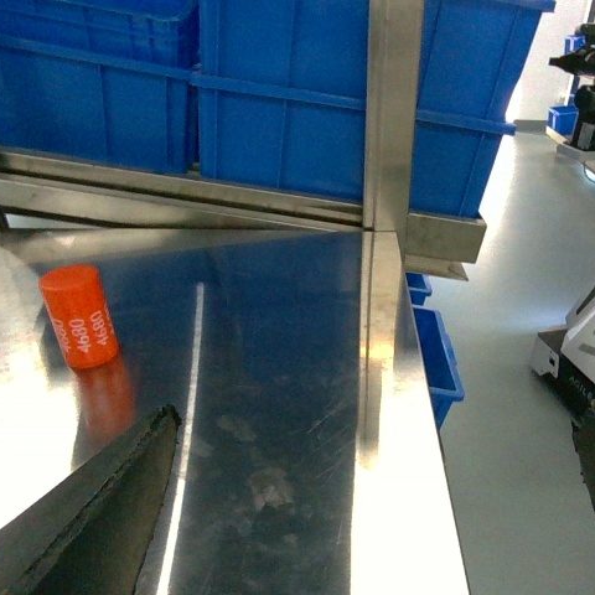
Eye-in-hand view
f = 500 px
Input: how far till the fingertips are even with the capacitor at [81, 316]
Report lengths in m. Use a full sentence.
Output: Along where the gripper points, the separation between its tips and the capacitor at [81, 316] is 0.282 m.
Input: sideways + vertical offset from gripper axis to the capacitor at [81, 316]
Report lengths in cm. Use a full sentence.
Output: Move the gripper 22.5 cm to the left and 14.8 cm down.
